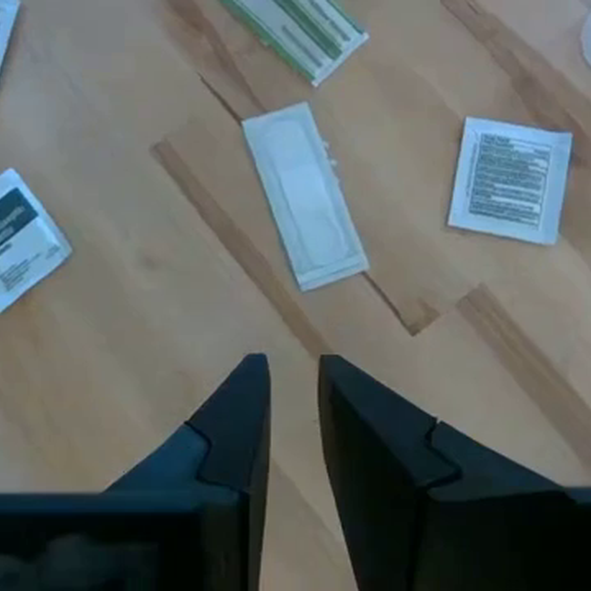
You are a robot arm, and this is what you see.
In the camera image, which one lacks the other on its right side: the square packet at 511,178 or the white strip? Answer in JSON.
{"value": "the square packet"}
If a laser pointer held at the white strip put its dot on the square packet at 511,178, in which direction across the image was it shining, right or left? Answer in JSON.
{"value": "right"}
